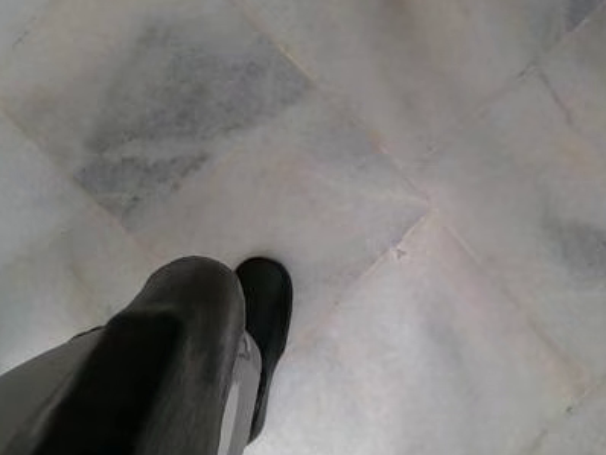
The actual distance between the floor at [357, 116] and the surface at [442, 396] is close to 31.3 cm.
The 3D distance between the surface at [524, 327] and the surface at [213, 346] comes to 63.3 cm.
Looking at the surface at [213, 346] and the surface at [110, 44], what sits nearer the lens is the surface at [213, 346].
Going straight from the surface at [506, 95] to the surface at [110, 44] covers 41.8 cm.
Measured from the camera, the floor at [357, 116] is 65.3 cm away.
The surface at [442, 396] appears at a camera distance of 65.1 cm.
